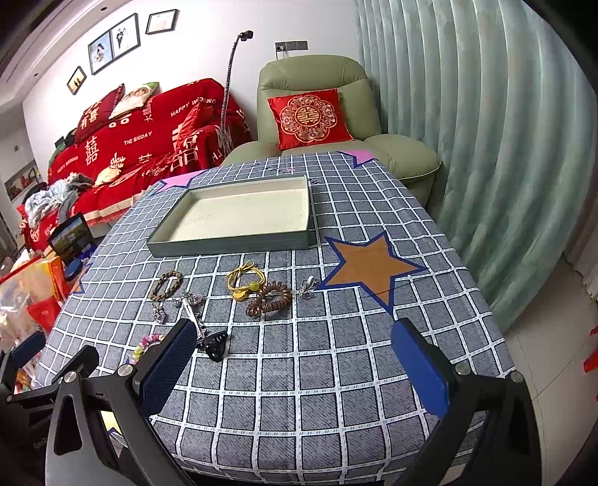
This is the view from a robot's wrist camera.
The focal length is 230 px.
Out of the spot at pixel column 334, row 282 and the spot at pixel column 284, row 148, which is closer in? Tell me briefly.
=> Closer: the spot at pixel column 334, row 282
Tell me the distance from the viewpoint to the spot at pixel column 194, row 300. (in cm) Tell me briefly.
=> Close to 29.1 cm.
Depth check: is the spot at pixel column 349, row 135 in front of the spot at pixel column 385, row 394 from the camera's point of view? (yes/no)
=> no
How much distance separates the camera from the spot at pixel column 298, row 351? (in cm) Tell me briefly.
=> 22.9 cm from the camera.
